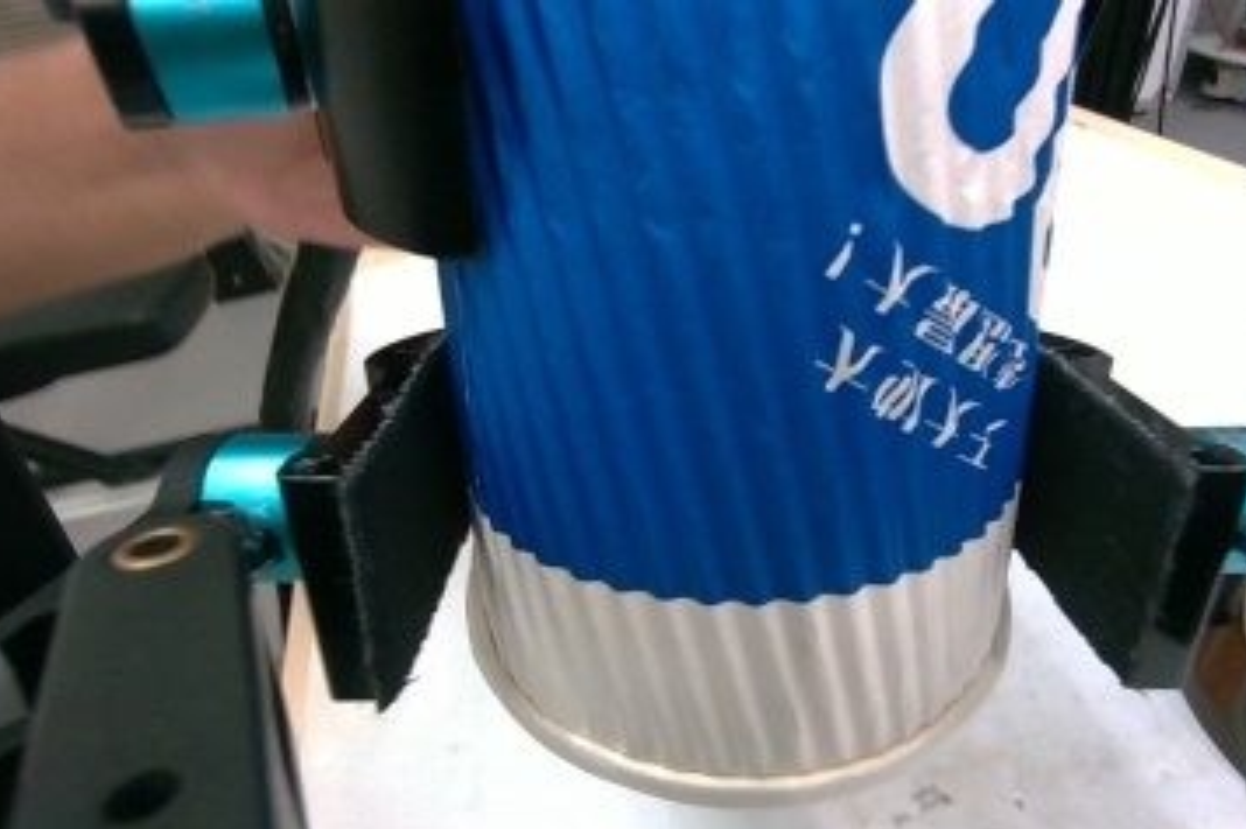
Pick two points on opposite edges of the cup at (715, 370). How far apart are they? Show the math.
Physical size ≈ 6.5 cm
Edge pixels: (453, 347), (1031, 399)
Apparent size = √((1031 − 453)² + (399 − 347)²) = 580 px
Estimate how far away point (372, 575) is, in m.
0.079
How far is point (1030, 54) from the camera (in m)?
0.065
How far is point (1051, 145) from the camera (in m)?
0.072
